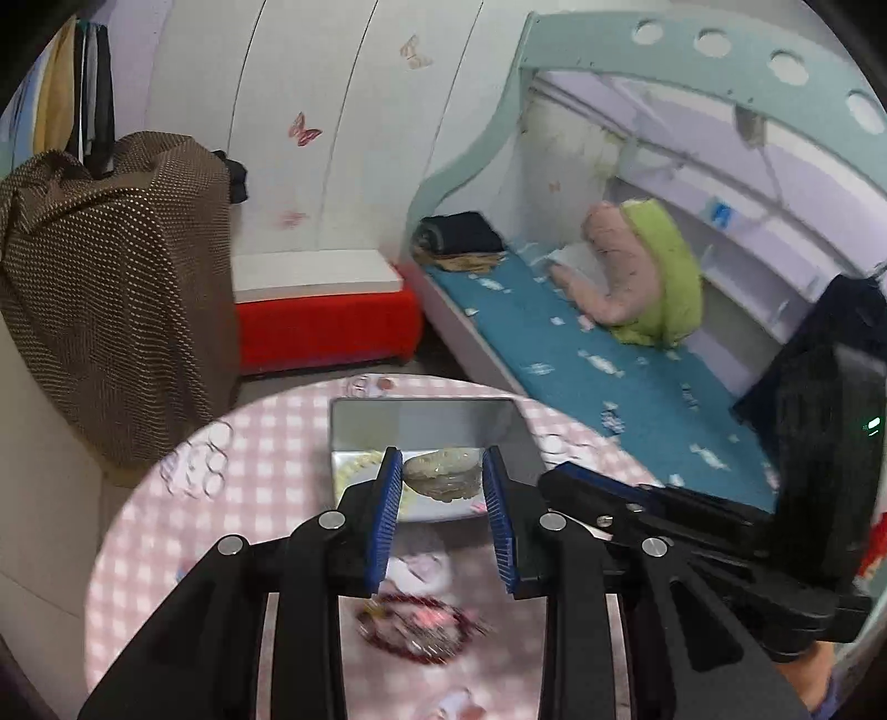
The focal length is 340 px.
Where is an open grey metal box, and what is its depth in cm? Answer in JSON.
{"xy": [355, 421], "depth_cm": 24.6}
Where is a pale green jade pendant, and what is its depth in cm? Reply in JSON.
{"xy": [444, 479], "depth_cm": 12.9}
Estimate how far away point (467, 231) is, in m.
1.300
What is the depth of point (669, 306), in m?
1.168
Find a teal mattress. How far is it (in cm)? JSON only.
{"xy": [610, 377], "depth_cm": 103.9}
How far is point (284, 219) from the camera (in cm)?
114.9
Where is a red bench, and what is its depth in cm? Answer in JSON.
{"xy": [327, 327], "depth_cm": 115.8}
